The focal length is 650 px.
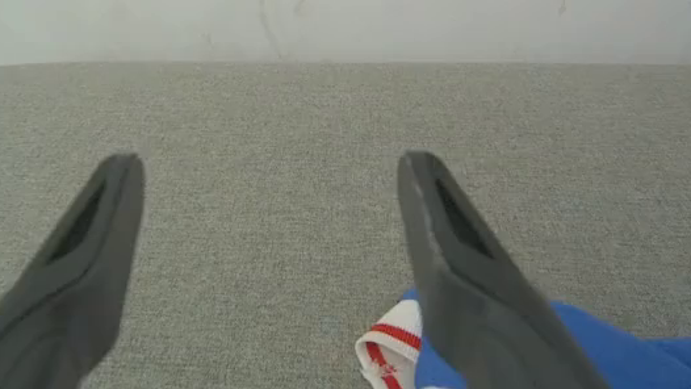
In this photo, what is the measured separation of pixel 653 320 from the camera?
0.264 metres

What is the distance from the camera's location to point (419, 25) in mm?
586

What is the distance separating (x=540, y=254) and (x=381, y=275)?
2.71 inches

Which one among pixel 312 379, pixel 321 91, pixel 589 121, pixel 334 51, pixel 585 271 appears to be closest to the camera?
pixel 312 379

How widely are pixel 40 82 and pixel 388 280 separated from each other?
322mm

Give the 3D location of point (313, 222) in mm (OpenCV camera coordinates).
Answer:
(-16, 13, 311)

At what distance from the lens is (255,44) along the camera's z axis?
0.608 meters

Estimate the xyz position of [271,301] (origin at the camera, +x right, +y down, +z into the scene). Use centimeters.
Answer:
(-3.1, 4.3, 27.6)

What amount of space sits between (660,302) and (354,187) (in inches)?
5.51

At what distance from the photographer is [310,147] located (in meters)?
0.364

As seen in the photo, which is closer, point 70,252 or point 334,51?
point 70,252

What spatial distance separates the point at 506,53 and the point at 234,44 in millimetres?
256

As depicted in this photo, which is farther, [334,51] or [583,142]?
[334,51]

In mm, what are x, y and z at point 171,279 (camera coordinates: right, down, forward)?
(-76, 36, 286)

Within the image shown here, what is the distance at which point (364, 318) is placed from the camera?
0.267 m

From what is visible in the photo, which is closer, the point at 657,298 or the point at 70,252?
the point at 70,252

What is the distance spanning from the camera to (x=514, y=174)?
0.338 m

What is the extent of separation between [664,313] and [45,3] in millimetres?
569

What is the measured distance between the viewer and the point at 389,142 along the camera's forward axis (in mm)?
365

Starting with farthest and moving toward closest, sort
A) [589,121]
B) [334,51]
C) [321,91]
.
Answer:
[334,51] → [321,91] → [589,121]

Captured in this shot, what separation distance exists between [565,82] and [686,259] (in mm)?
161

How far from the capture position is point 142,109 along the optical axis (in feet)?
1.346

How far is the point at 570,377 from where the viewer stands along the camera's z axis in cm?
6.9
